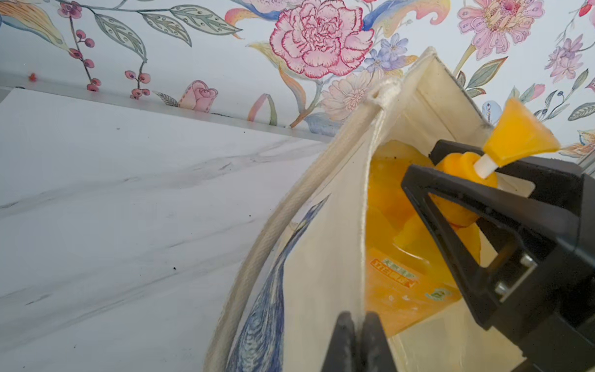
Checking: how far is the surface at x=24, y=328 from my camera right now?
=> about 35.0 centimeters
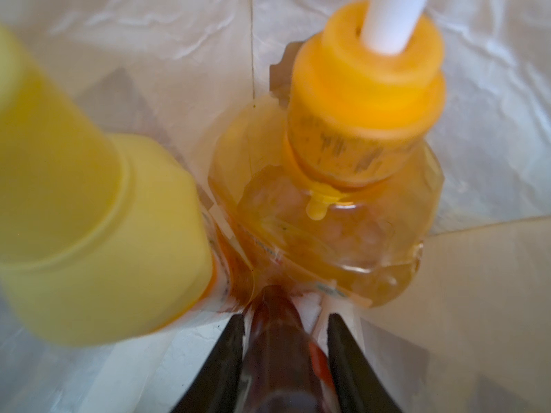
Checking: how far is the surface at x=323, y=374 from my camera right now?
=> about 6.5 centimeters
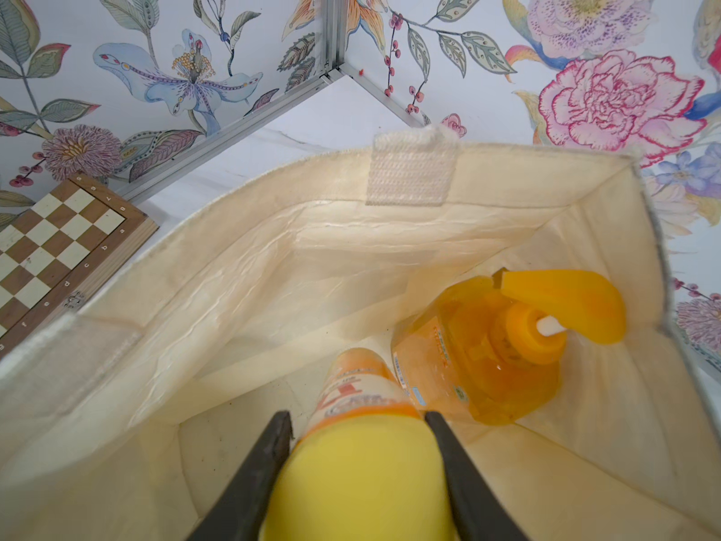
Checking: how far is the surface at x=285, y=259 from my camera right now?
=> about 18.8 centimeters
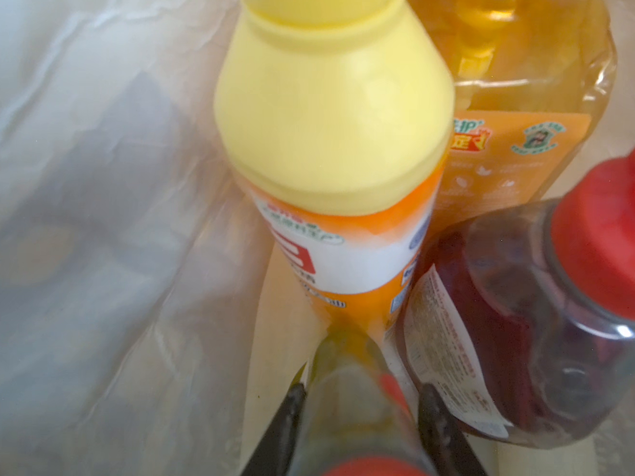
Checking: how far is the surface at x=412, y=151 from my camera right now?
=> about 5.8 centimeters
